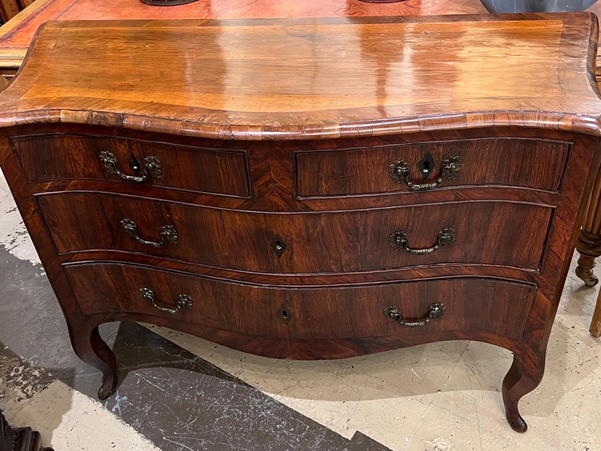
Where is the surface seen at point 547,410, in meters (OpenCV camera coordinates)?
(0.69, 0.52, 1.55)

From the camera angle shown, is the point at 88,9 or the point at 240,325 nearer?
the point at 240,325

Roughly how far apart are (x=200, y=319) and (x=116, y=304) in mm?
226

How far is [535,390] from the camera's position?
5.27ft

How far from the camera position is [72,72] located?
1.16 metres

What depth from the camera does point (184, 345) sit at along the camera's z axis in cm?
180

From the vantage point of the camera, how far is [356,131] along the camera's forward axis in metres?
0.93

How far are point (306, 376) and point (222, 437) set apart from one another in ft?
1.02

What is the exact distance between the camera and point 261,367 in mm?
1715

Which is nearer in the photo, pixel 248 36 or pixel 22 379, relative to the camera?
pixel 248 36

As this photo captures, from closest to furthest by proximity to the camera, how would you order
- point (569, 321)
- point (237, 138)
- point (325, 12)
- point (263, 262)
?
point (237, 138) < point (263, 262) < point (325, 12) < point (569, 321)

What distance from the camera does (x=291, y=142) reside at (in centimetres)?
99

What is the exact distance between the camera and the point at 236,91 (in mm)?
1063

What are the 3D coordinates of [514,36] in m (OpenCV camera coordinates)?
(0.46, -0.40, 1.18)

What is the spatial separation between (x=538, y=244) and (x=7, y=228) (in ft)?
6.82

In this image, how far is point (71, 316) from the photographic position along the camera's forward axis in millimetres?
1396

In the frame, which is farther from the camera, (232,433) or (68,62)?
(232,433)

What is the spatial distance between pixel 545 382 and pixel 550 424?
0.45 ft

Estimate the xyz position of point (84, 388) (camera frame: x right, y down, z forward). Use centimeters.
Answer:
(-66, 50, 168)

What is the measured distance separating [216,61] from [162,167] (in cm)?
27

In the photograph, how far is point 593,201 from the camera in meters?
1.67

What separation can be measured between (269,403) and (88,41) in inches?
42.7

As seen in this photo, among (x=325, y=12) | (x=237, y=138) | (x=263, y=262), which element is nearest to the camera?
(x=237, y=138)
